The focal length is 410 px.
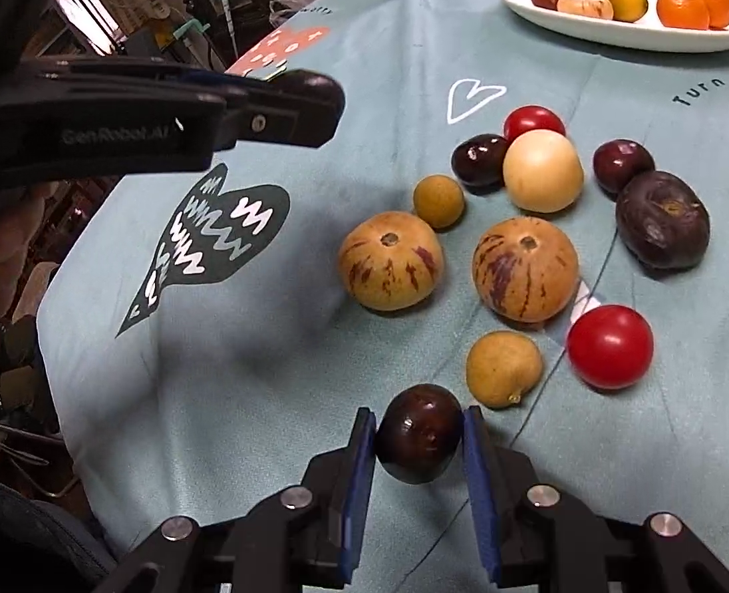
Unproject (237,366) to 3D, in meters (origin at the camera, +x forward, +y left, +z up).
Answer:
(0.204, 0.067, -0.035)

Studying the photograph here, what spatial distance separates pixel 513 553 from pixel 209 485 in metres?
0.160

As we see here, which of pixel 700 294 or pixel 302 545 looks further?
pixel 700 294

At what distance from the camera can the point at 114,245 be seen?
1.163 ft

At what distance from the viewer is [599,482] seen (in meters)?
0.113

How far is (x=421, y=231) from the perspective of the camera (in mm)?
168

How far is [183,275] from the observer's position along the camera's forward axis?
0.260 metres

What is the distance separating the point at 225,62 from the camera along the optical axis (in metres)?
1.670

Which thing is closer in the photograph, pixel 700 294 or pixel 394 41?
pixel 700 294

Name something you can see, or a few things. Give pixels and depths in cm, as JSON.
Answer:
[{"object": "plum", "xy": [420, 442], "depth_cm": 11.1}]

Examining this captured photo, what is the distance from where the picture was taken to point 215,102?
0.081 metres

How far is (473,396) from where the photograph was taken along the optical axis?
5.53 inches

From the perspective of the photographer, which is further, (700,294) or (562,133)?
(562,133)

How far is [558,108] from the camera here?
20.7 cm

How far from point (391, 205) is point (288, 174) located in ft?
0.314

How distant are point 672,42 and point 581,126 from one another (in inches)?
4.42

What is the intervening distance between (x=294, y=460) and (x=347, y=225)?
12.5cm

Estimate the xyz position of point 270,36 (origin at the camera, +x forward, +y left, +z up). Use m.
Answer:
(0.475, 0.142, 0.358)
